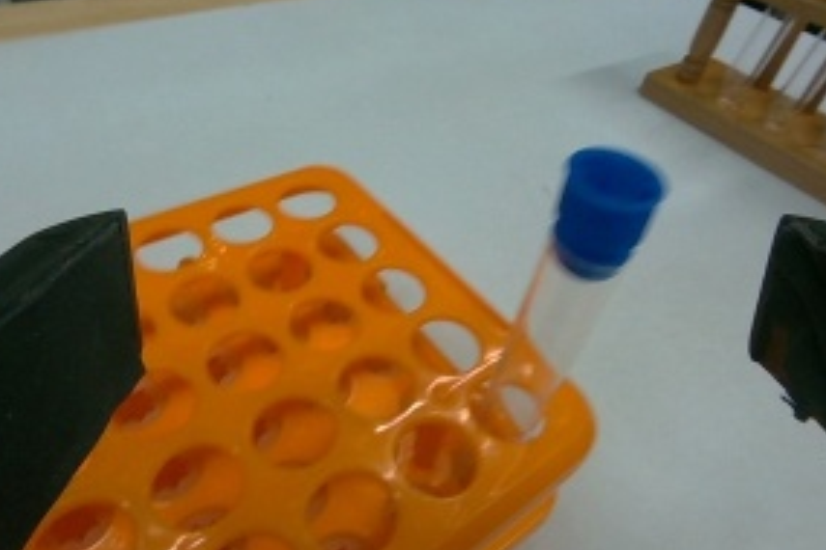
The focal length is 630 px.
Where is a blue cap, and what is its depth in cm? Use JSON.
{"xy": [612, 183], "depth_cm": 10.4}
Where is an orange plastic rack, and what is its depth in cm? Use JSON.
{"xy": [294, 444], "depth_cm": 14.1}
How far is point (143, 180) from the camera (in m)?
0.271
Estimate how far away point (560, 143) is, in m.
0.336
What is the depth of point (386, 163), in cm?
30.3
